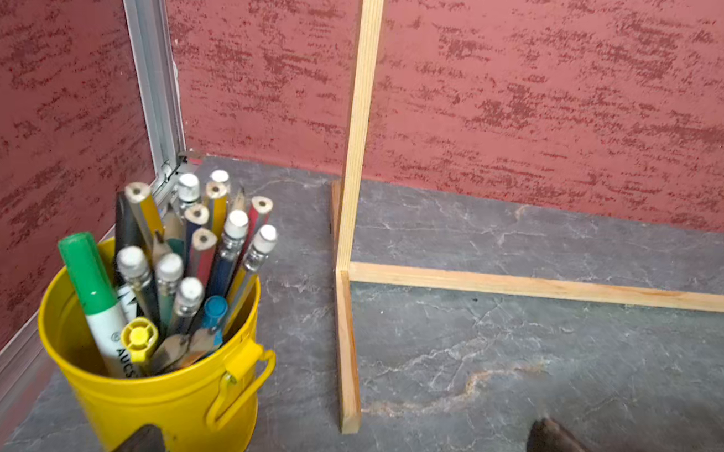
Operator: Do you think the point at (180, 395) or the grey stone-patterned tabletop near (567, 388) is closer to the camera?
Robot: Pretty sure it's the point at (180, 395).
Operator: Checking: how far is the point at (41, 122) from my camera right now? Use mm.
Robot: The point at (41, 122) sits about 305 mm away.
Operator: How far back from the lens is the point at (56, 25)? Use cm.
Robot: Maybe 30.8 cm.
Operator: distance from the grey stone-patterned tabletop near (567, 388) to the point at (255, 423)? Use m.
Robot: My estimate is 0.248 m.
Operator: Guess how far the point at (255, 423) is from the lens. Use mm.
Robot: 246 mm.
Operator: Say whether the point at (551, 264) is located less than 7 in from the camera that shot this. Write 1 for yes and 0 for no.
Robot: 0
